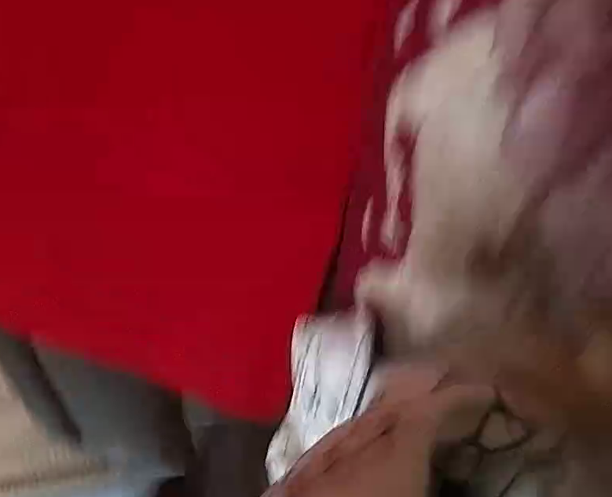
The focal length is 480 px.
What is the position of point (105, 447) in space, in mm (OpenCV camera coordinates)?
(-362, 349, 760)

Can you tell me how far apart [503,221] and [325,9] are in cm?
16.1

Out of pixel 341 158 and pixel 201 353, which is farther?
pixel 201 353

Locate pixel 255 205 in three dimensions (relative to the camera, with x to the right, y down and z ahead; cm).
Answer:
(-3.3, -2.9, 31.6)

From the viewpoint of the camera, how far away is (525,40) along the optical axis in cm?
10.0

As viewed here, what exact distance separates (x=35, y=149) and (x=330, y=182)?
23.8 centimetres

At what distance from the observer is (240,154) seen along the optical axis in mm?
294

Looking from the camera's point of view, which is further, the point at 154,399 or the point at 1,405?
the point at 1,405

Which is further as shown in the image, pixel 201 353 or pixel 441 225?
pixel 201 353

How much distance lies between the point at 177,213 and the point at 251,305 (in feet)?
0.298

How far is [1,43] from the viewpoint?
274 millimetres

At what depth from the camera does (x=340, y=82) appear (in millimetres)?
244

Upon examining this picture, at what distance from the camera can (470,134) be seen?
0.397 feet

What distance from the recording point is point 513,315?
4.35 inches

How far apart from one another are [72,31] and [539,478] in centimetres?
32.5

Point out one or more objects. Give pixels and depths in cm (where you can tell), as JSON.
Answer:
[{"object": "garment", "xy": [330, 378]}, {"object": "red cushion", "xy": [102, 71], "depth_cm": 27.7}]

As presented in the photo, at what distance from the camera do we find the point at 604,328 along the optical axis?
0.080 metres

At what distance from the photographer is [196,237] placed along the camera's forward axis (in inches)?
13.68
